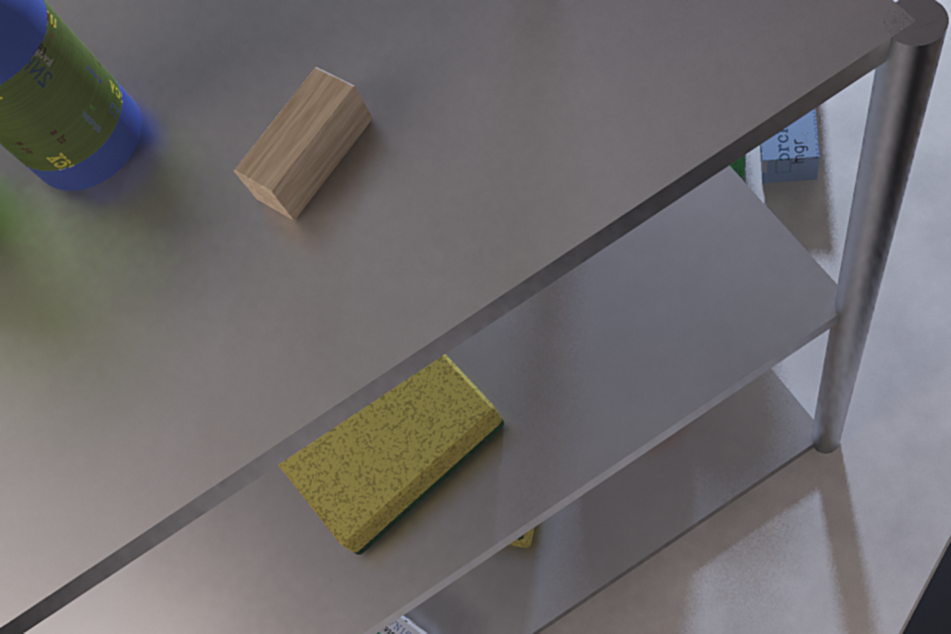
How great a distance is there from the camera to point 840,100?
908mm

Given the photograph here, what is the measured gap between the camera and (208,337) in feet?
1.247

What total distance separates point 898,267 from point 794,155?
119 millimetres

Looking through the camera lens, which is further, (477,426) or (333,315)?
(477,426)

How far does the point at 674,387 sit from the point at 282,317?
0.890ft

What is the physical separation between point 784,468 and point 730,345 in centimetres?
25.3

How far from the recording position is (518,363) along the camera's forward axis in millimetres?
608

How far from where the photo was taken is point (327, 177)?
395mm

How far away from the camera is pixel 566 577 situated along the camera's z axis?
2.593 ft

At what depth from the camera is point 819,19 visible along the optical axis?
37.5 cm

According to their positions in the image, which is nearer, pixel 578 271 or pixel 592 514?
pixel 578 271

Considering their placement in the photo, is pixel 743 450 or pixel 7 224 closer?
pixel 7 224

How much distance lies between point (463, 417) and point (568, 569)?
10.46 inches

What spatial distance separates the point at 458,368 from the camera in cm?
58.8

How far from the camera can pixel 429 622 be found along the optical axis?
80.0 centimetres

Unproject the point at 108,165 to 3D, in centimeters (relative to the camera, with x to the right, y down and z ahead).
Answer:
(-14.0, -5.8, 41.4)

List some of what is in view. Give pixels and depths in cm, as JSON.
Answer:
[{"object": "block", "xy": [304, 143], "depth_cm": 37.8}]

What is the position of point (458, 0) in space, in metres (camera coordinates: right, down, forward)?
(-0.007, -0.121, 0.414)
